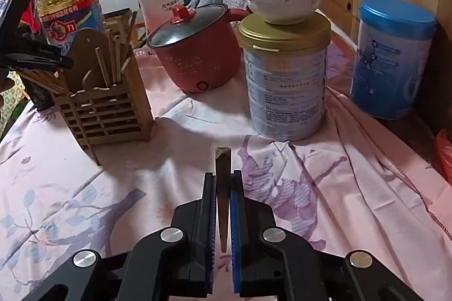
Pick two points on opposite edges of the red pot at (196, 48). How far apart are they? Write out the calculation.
Actual span ≈ 17.0 cm
Edge pixels: (187, 92), (201, 7)
Span in the image = √((201 − 187)² + (92 − 7)²) = 86 px
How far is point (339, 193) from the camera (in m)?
0.329
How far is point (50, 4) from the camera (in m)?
0.546
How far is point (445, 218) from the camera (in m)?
0.247
